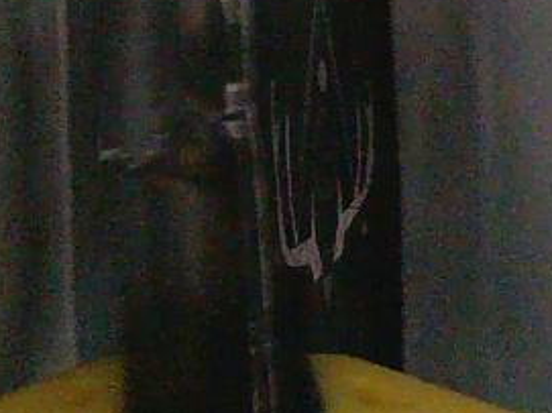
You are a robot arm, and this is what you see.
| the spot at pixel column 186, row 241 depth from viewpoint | 0.069 m |
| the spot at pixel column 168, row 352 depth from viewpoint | 0.070 m |
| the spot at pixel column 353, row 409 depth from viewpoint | 0.080 m |
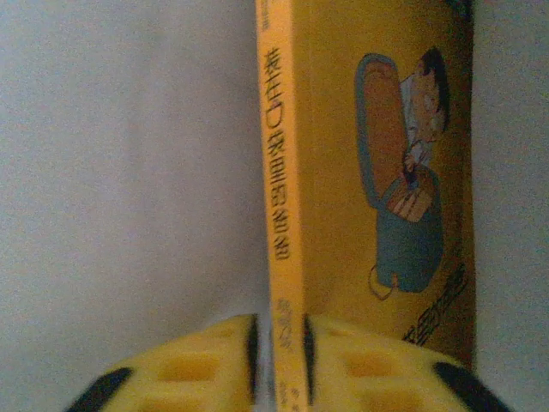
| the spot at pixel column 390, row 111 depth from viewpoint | 0.132 m |
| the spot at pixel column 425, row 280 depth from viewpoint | 0.155 m |
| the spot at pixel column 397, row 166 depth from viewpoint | 0.136 m |
